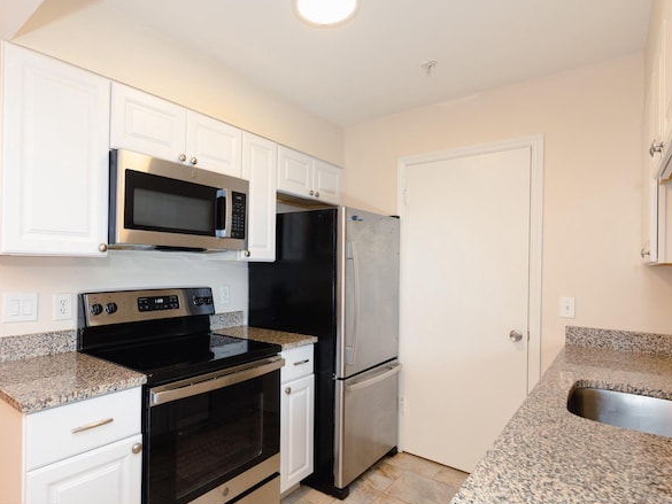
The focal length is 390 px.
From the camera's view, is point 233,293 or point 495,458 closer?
point 495,458

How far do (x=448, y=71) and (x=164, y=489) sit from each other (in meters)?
2.46

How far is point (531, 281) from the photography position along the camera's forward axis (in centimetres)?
232

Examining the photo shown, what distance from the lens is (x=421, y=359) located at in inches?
105

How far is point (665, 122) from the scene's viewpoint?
113 centimetres

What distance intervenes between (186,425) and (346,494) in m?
1.14

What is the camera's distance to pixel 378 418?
2527 millimetres

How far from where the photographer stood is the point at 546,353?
2255mm

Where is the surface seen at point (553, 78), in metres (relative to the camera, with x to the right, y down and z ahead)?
(1.25, -1.00, 2.29)

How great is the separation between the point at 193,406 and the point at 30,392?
0.56 meters

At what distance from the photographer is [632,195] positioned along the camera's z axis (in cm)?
206

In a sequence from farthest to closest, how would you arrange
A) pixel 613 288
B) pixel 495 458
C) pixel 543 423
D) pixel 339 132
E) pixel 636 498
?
pixel 339 132 → pixel 613 288 → pixel 543 423 → pixel 495 458 → pixel 636 498

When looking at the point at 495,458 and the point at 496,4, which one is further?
the point at 496,4

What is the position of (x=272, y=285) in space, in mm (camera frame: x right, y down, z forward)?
(-400, 212, 2496)

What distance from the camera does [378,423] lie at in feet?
8.29

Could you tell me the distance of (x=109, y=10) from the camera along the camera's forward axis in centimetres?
173

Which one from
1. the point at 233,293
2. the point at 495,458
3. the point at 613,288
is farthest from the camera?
the point at 233,293

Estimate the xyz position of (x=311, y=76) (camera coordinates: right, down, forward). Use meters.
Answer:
(-0.14, -1.03, 2.34)

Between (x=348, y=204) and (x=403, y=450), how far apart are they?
6.03ft

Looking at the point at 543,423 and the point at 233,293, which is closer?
the point at 543,423

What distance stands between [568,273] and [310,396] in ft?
5.32

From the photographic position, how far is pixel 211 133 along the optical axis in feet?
6.76

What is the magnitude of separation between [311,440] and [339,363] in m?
0.48
